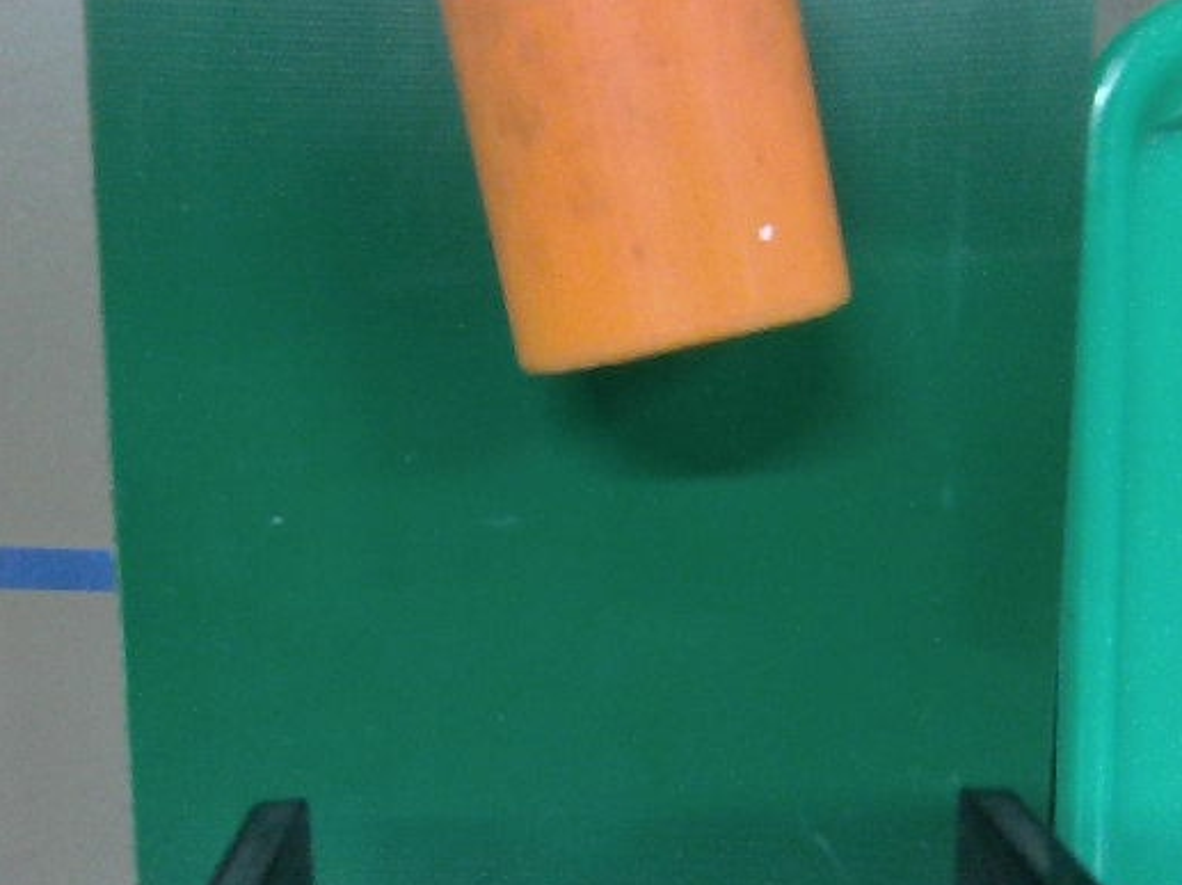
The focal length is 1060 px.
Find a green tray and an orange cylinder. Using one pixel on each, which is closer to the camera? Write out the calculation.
Green tray: at (1167, 755), depth: about 23.8 cm
Orange cylinder: at (623, 19), depth: about 13.2 cm
Comparison: 13.2 < 23.8
Closer to the camera: orange cylinder
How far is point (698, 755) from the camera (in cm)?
17.4
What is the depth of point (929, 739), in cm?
17.0
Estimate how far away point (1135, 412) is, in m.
0.229
